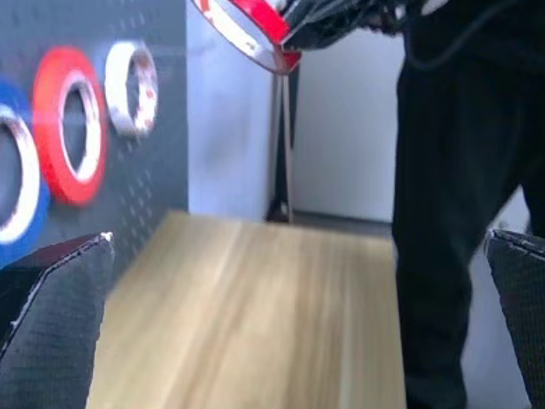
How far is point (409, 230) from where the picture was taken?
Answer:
87.3 centimeters
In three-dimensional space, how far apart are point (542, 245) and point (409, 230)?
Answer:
80.1 centimeters
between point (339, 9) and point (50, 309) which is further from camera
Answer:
point (339, 9)
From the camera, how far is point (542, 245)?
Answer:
9.1 centimeters
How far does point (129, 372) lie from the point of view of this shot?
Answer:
44.3 centimeters
